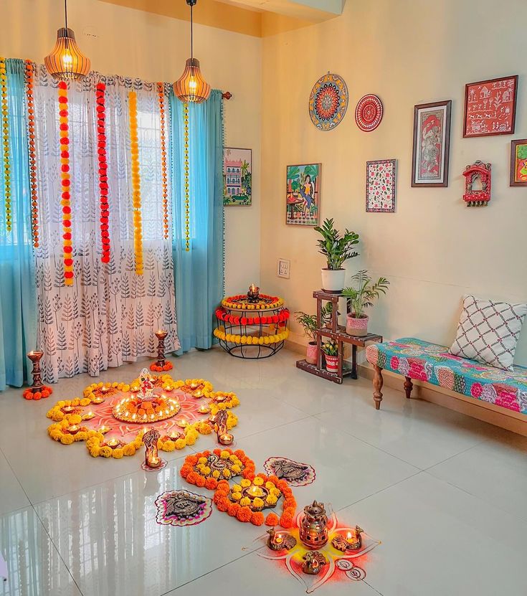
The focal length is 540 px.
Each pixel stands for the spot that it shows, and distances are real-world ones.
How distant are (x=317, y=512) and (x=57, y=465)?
1.63 m

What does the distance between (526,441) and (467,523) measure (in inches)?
44.9

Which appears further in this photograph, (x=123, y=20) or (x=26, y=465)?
(x=123, y=20)

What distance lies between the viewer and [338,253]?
4.48m

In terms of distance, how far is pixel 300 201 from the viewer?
5227 mm

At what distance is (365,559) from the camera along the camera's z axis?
7.74 feet

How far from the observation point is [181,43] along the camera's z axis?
195 inches

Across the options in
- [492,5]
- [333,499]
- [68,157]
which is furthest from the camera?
[68,157]

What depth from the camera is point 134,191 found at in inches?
188

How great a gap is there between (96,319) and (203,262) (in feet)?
3.87

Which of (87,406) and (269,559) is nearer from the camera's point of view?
(269,559)

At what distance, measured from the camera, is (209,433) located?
3.57 m

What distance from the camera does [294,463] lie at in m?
3.17

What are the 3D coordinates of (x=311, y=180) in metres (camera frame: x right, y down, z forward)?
(0.45, -1.10, 5.07)

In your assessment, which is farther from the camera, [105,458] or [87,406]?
[87,406]

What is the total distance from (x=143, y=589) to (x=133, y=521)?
47 cm

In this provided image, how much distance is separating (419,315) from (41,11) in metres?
3.76

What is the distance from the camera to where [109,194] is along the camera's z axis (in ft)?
15.2

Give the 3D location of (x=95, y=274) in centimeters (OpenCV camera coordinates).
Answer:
(-144, -20, 464)

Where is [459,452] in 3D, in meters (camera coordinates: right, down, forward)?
(1.21, 0.96, 3.36)

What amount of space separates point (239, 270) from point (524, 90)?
3.14 m

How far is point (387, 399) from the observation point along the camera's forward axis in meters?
4.20

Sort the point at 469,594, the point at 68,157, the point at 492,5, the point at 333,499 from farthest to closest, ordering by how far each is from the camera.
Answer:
the point at 68,157, the point at 492,5, the point at 333,499, the point at 469,594
